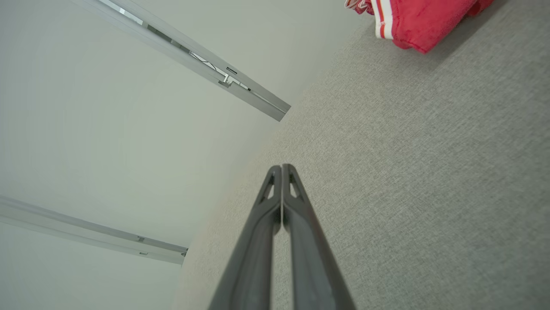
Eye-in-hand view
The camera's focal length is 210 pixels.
Depth comparison of the surface at [456, 53] and the surface at [276, 112]: the farther is the surface at [276, 112].
The distance from the surface at [276, 112] to the surface at [205, 116] is 253 millimeters.
From the lens, the surface at [476, 222] is about 125 millimeters away.
In camera coordinates, the surface at [397, 295] has a depth of 144 millimeters.
The range from the camera to the surface at [205, 116] is 761 millimeters.
From the look of it, the surface at [128, 284] is 1065 millimeters from the camera.
From the look of it, the surface at [310, 237] is 67 millimeters from the camera.
Straight-line distance, the surface at [476, 222] to the surface at [397, 295]: 71 millimeters.
